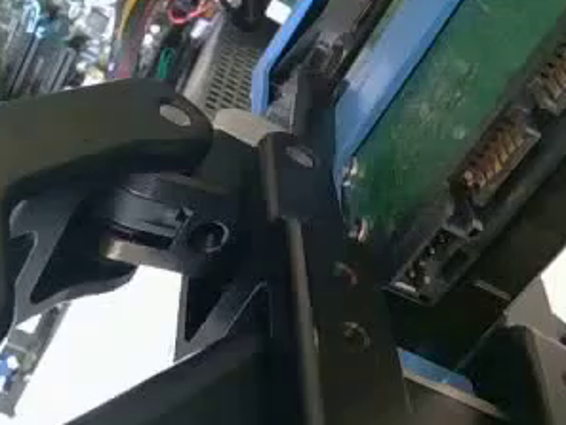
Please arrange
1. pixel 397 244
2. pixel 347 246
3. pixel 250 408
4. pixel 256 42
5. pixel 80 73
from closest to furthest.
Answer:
1. pixel 250 408
2. pixel 347 246
3. pixel 397 244
4. pixel 256 42
5. pixel 80 73

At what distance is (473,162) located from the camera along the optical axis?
11.0cm

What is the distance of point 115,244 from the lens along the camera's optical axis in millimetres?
109

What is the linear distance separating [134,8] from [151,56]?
5.9cm

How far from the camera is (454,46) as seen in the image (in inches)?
4.76

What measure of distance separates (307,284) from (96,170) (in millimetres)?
31

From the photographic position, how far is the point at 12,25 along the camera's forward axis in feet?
1.447

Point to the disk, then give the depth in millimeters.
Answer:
[534, 39], 103 millimeters

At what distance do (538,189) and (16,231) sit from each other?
69 millimetres

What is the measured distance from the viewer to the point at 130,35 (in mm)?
371

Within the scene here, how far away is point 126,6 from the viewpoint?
364 mm

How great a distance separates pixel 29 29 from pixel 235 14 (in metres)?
0.137

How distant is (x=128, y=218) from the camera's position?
4.28 inches

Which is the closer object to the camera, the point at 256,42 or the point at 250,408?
the point at 250,408

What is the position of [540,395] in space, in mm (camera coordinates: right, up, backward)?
(31, -22, -91)

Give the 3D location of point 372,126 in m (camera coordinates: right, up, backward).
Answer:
(0.016, 0.016, -0.136)

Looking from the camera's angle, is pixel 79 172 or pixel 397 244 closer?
pixel 79 172

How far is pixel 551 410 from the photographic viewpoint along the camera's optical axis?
8.9 cm
